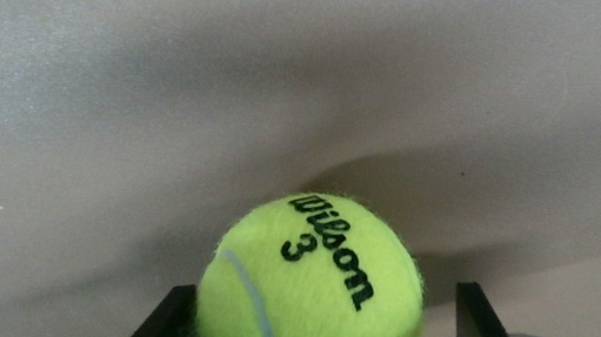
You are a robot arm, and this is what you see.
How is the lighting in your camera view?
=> It is fairly dim and uneven, with soft shadows.
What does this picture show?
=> It shows a bright yellow-green tennis ball between dark gripper fingertips, against a plain greyish surface.
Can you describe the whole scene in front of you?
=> A yellow-green Wilson tennis ball sits at the bottom of the view, with dark gripper fingertips on either side of it. Behind it is a plain, greyish-beige surface with soft shadows across it. Nothing else stands out in the scene.
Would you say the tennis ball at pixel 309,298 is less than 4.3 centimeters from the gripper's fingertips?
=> nope
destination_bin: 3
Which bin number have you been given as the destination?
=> Bin 3
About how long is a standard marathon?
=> About 42 kilometres
